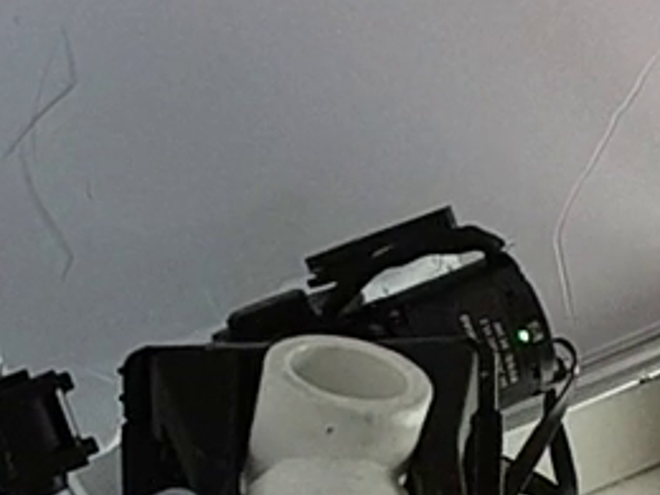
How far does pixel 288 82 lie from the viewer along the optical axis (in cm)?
68.7

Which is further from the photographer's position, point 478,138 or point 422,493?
point 478,138

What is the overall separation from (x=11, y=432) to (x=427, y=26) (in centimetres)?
44.1

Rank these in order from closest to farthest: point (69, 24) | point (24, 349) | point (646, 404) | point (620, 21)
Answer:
point (69, 24)
point (620, 21)
point (24, 349)
point (646, 404)

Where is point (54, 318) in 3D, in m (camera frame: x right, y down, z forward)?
(-0.248, 0.066, 0.754)

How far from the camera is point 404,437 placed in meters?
0.162

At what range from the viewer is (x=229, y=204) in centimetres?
72.5

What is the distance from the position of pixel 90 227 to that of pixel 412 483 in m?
0.602

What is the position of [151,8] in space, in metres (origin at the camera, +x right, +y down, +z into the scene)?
(-0.138, -0.188, 0.652)

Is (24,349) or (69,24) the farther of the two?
(24,349)

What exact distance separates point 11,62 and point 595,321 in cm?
57.8

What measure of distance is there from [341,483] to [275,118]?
1.864ft

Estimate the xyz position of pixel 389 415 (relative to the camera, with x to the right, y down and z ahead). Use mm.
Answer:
(12, 31, 160)

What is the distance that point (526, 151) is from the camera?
0.731 m

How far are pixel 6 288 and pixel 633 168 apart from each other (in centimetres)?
57.3

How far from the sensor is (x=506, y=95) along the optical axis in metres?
0.709

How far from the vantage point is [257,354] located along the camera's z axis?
0.209 meters

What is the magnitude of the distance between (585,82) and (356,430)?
2.028 ft

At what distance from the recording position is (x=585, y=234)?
770 millimetres

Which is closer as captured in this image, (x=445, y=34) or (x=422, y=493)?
(x=422, y=493)

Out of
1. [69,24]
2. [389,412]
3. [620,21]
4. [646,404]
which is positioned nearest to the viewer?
[389,412]

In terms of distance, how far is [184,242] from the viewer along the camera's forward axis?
735mm

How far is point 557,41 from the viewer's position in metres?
0.695
